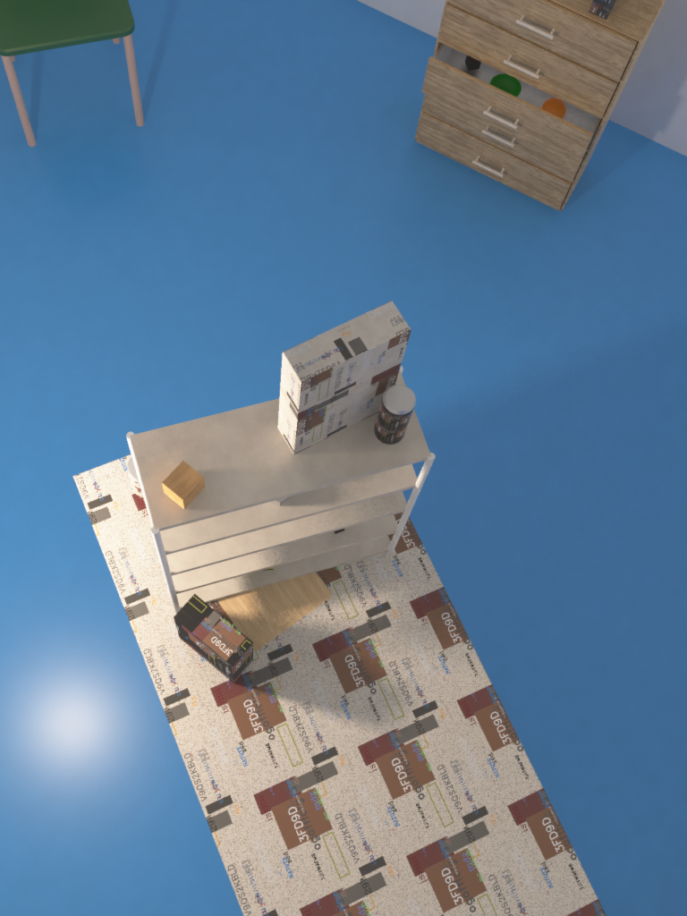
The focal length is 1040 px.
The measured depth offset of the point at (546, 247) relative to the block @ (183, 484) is 1.98 metres.
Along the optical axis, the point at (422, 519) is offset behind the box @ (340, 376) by 1.68 metres.
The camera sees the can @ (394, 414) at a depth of 1.66 metres.
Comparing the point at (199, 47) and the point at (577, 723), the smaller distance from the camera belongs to the point at (577, 723).
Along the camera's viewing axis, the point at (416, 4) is 3.86 metres out.
